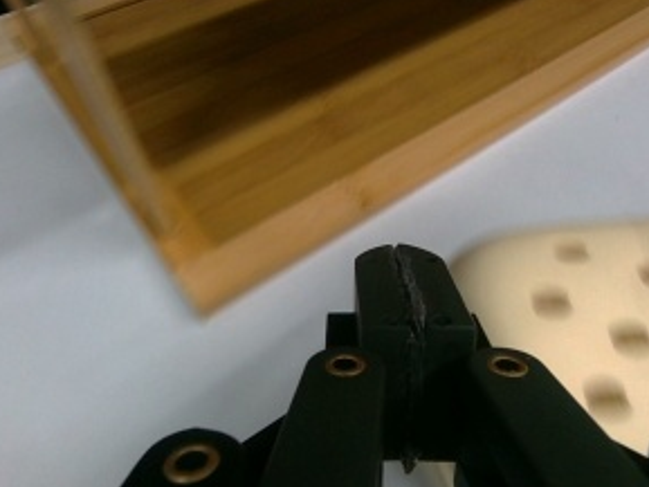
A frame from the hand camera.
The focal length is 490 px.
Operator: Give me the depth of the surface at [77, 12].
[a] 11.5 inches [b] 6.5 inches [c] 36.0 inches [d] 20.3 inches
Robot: a
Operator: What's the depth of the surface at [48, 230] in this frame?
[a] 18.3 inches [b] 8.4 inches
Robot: b
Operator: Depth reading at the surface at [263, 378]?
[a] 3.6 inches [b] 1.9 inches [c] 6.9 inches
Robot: c
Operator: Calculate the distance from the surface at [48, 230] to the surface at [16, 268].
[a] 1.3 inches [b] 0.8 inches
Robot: b
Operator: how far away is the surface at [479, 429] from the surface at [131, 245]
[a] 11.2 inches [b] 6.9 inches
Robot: b
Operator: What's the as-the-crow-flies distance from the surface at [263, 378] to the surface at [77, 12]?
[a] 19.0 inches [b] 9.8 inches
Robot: b
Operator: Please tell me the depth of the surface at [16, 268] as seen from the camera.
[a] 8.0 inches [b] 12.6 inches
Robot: a
